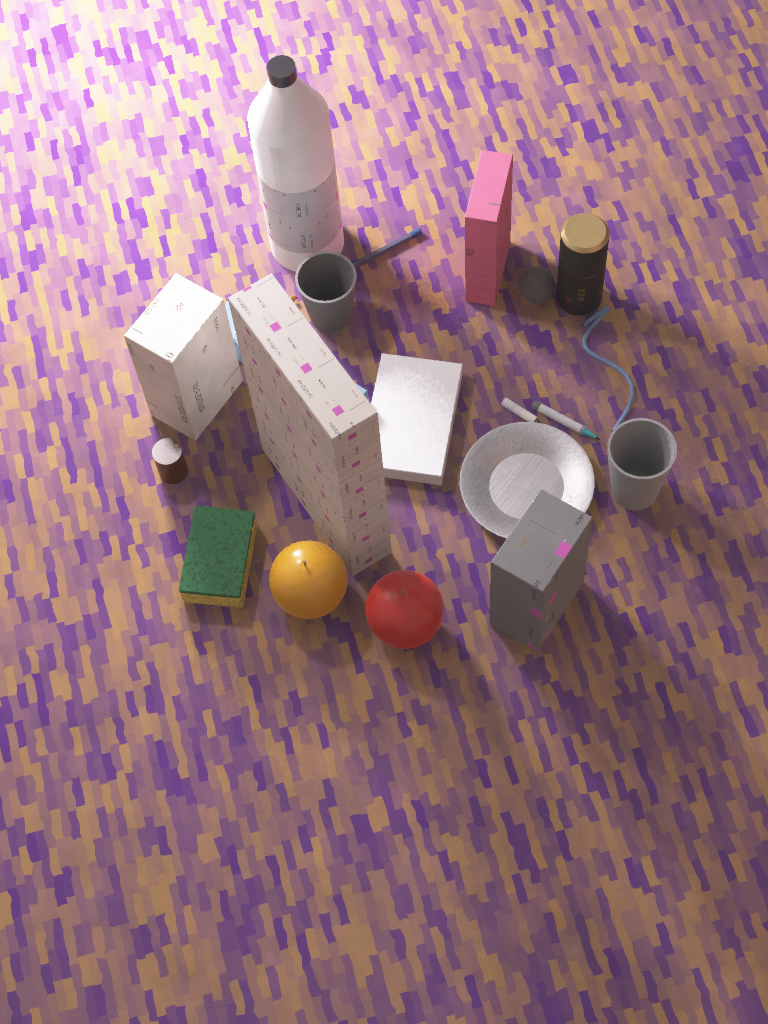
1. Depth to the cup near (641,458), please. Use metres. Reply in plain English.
That's 1.88 m.
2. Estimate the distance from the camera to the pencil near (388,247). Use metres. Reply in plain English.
The camera is 2.04 m from the pencil near (388,247).
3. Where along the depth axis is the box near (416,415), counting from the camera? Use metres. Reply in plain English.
The camera is 1.92 m from the box near (416,415).
